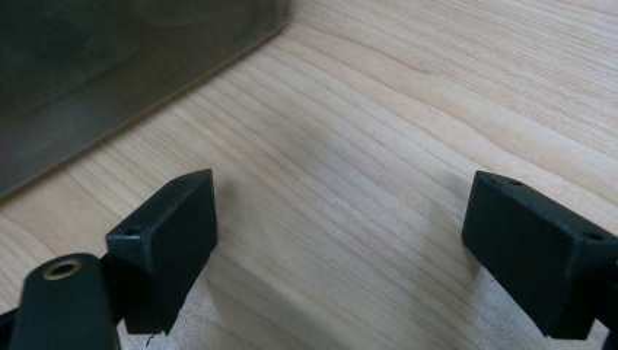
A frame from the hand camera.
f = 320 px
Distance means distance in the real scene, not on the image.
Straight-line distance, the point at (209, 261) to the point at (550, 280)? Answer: 0.087 m
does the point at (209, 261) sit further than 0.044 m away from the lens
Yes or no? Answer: yes
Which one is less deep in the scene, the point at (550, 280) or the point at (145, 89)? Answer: the point at (550, 280)
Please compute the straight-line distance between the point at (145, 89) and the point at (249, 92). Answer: 0.039 m
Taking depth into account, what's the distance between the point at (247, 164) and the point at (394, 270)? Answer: 0.061 m
